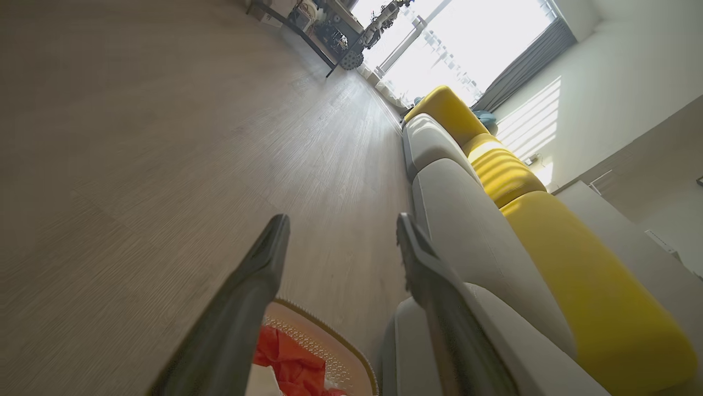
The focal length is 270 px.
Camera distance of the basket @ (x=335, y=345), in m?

~0.500 m

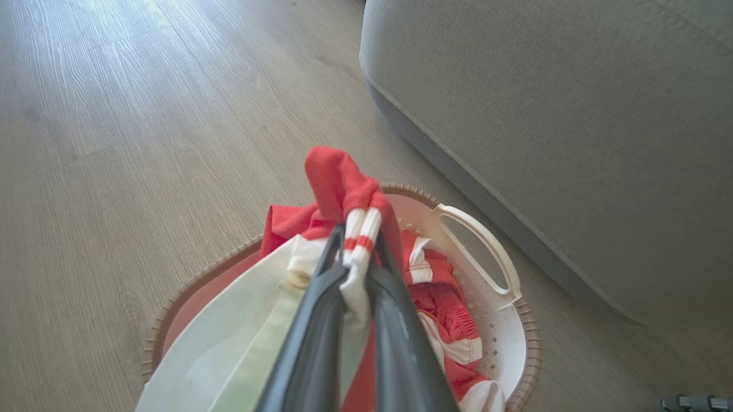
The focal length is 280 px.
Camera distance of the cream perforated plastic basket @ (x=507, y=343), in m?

~0.262 m

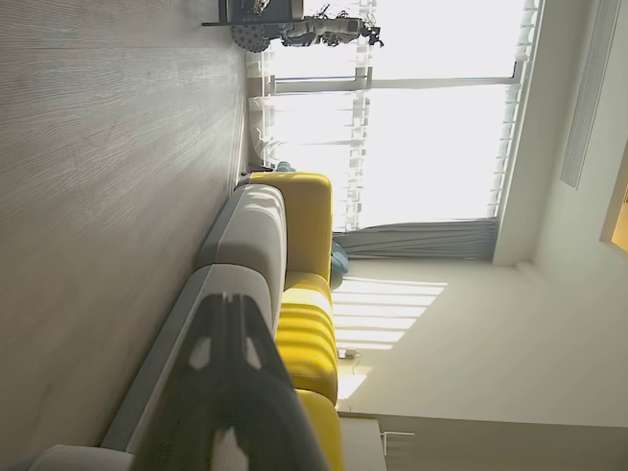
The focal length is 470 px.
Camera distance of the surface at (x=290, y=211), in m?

~3.240 m

